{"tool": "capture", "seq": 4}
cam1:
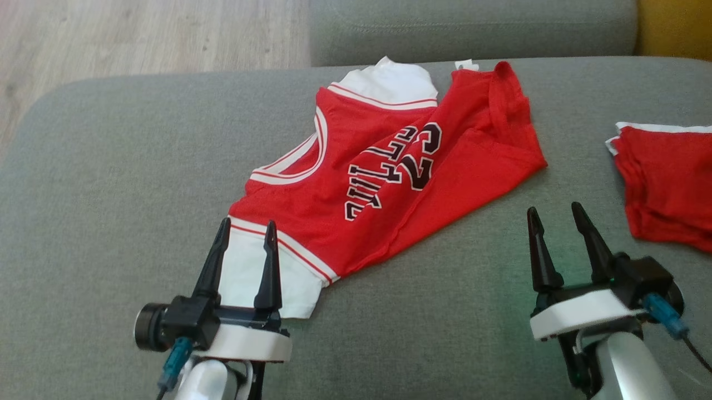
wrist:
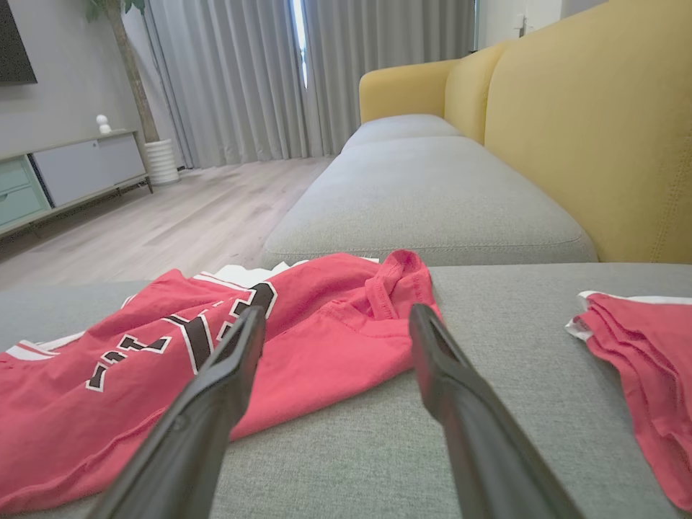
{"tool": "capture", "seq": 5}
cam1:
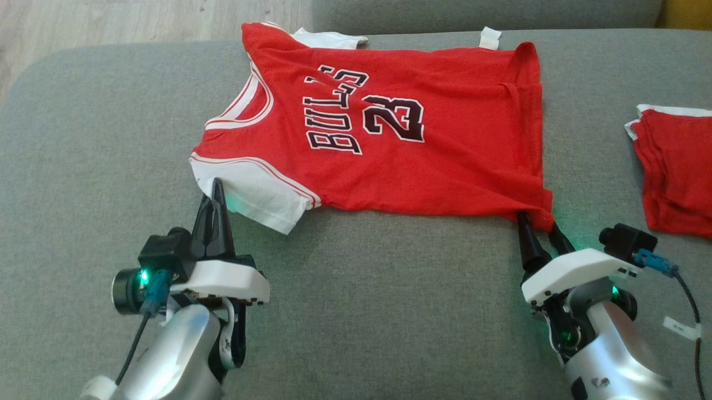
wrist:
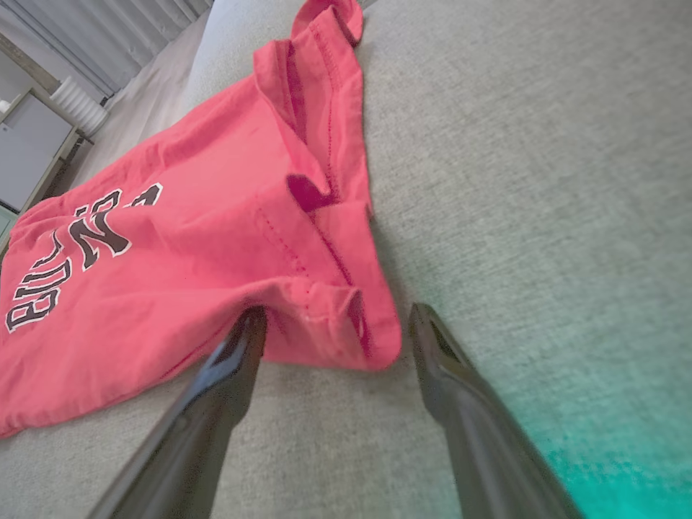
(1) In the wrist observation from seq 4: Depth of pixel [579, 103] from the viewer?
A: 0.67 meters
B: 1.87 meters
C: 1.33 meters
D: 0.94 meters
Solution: A
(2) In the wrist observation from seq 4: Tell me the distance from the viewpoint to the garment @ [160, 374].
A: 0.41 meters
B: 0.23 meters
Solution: B
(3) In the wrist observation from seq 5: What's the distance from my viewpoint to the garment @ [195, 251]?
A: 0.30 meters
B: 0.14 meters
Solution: B
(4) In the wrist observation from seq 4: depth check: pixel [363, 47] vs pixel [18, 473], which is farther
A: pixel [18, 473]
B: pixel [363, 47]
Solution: B
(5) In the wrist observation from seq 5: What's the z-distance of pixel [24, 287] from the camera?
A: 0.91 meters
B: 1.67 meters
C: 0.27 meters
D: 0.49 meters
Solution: C
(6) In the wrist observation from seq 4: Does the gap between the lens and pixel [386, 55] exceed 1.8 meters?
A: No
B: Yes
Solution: B
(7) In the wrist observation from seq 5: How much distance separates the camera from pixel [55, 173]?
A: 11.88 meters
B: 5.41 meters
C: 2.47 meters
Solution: C
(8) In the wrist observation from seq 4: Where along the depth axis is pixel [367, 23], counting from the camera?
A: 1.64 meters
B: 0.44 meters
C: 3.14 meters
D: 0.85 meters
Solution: C
